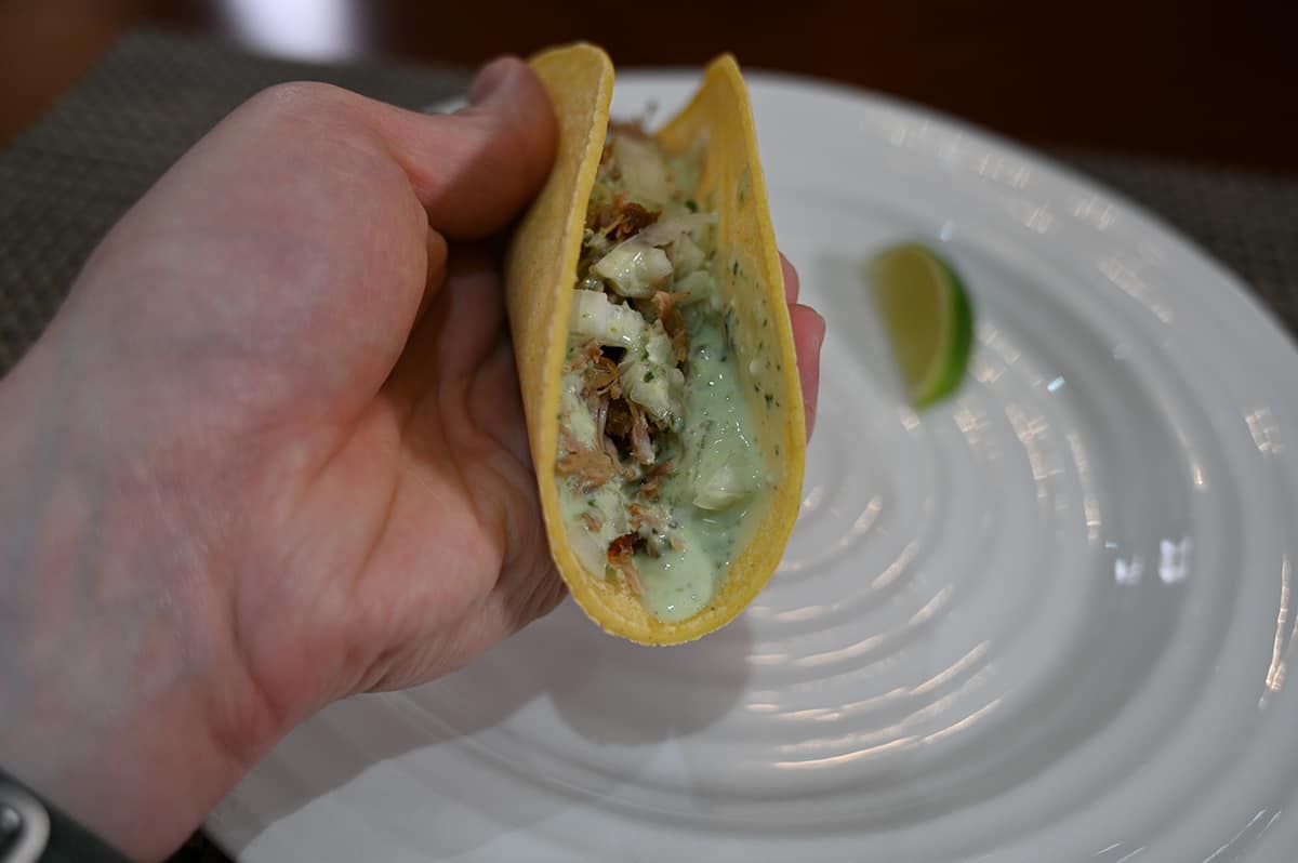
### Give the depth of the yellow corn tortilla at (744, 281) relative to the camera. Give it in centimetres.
15.8 cm

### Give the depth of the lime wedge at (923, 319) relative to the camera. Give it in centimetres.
23.2 cm

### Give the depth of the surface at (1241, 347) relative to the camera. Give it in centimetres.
22.9 cm

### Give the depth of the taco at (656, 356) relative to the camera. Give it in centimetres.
15.9 cm

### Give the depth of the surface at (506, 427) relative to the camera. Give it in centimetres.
18.1 cm

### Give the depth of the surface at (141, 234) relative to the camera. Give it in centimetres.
14.5 cm

